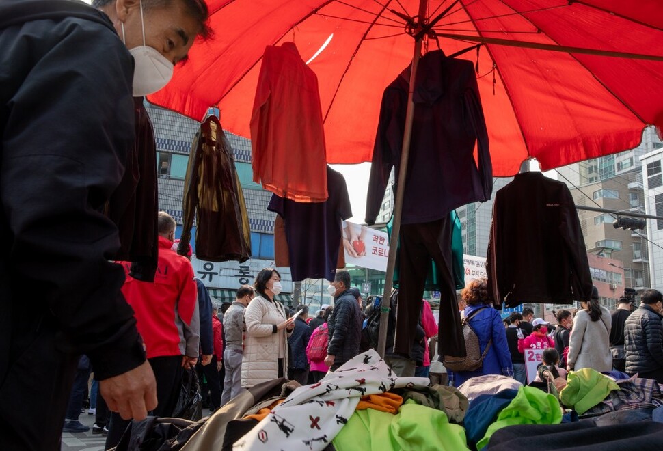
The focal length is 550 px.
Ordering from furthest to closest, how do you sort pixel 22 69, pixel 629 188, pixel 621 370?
1. pixel 629 188
2. pixel 621 370
3. pixel 22 69

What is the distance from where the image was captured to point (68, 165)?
1350 millimetres

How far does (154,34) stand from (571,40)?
3.30m

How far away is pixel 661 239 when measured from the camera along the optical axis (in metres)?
43.5

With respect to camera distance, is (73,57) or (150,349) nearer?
(73,57)

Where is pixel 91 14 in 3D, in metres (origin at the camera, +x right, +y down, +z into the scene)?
(-0.71, -0.62, 1.61)

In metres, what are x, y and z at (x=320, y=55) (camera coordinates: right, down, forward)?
(-0.09, -1.45, 4.65)

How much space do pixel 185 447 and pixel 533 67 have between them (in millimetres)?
3875

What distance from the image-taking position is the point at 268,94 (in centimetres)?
394

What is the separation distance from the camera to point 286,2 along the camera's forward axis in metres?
4.08

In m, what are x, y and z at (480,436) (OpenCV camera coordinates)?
(0.65, 0.92, 2.38)

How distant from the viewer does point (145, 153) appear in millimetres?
3322

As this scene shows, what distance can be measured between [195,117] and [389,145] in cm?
165

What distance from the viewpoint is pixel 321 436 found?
216 centimetres

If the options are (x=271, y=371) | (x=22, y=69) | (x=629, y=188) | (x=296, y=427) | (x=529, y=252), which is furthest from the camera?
(x=629, y=188)

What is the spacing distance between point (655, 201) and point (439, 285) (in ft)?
164

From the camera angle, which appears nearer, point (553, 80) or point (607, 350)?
point (553, 80)

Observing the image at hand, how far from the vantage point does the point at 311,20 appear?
4.41 meters

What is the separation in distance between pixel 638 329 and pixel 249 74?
5957mm

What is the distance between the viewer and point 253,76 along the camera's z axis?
4.64 meters

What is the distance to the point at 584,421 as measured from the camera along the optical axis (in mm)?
2109

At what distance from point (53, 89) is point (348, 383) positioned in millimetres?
1651

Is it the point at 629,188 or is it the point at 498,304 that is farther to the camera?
the point at 629,188
